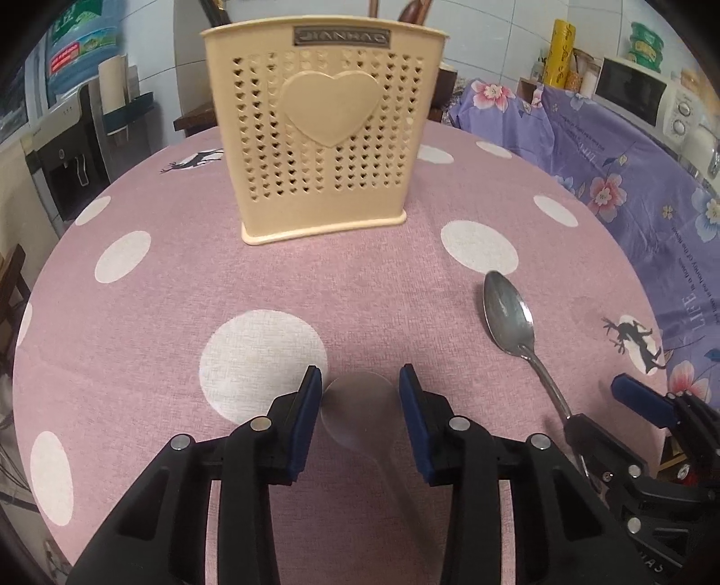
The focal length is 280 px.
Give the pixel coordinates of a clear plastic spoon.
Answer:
[358,410]

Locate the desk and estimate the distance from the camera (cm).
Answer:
(383, 279), 18.0 cm

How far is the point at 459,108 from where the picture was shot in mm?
601

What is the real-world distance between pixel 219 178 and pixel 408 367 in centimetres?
28.8

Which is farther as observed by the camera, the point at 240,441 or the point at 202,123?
the point at 202,123

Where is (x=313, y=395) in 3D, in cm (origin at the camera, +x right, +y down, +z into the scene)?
(-1.9, 3.7, 10.4)

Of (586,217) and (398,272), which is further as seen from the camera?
(586,217)

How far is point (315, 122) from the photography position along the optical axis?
0.441 feet

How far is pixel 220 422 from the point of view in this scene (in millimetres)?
114

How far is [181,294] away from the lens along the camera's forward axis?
16.0 centimetres

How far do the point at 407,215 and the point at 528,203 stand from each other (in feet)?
0.593

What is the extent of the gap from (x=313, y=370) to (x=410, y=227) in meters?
0.150

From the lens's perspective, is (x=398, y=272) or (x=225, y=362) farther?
(x=398, y=272)

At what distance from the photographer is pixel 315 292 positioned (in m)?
0.169

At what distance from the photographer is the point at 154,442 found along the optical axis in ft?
0.325

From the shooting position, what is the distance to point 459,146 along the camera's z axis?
0.378m

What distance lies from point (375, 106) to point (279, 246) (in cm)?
11.8

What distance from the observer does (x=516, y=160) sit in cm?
38.8

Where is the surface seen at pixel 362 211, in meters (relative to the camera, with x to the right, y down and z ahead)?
(0.002, -0.069, 0.201)
